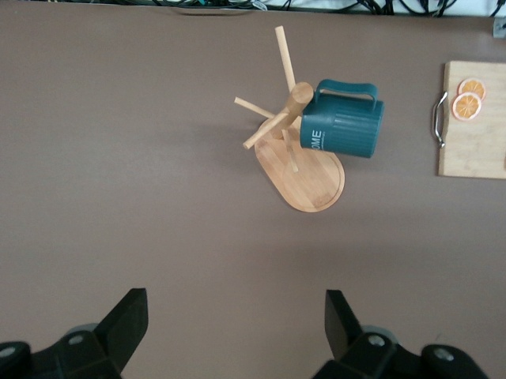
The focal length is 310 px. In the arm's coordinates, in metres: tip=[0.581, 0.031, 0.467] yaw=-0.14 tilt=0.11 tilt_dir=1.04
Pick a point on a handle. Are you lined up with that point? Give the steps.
Handle: pixel (353, 88)
Where the gripper would land: (242, 225)
Gap right in the picture ≈ 0.142 m
Gap up in the picture ≈ 0.188 m
Picture right, in the arm's axes = (cos(yaw), sin(yaw)) = (cos(-0.14), sin(-0.14)) = (0.990, -0.140)
Picture up, in the arm's axes = (-sin(yaw), cos(yaw)) = (0.140, 0.990)
Move = gap right × picture right + gap up × picture up = 0.142 × (0.990, -0.140) + 0.188 × (0.140, 0.990) = (0.167, 0.166) m
New position = tip + move = (0.581, 0.031) + (0.167, 0.166) = (0.748, 0.197) m
Length of the move = √(0.167² + 0.166²) = 0.235 m
Lined up (within 0.02 m)? 0.235 ≥ 0.02, so no
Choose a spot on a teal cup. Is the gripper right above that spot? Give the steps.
Teal cup: pixel (341, 121)
Where the gripper would land: (242, 225)
Gap right in the picture ≈ 0.130 m
Gap up in the picture ≈ 0.151 m
Picture right, in the arm's axes = (cos(yaw), sin(yaw)) = (cos(-0.14), sin(-0.14)) = (0.990, -0.140)
Picture up, in the arm's axes = (-sin(yaw), cos(yaw)) = (0.140, 0.990)
Move = gap right × picture right + gap up × picture up = 0.130 × (0.990, -0.140) + 0.151 × (0.140, 0.990) = (0.150, 0.131) m
New position = tip + move = (0.581, 0.031) + (0.150, 0.131) = (0.731, 0.162) m
Length of the move = √(0.150² + 0.131²) = 0.199 m
Lined up (within 0.02 m)? 0.199 ≥ 0.02, so no
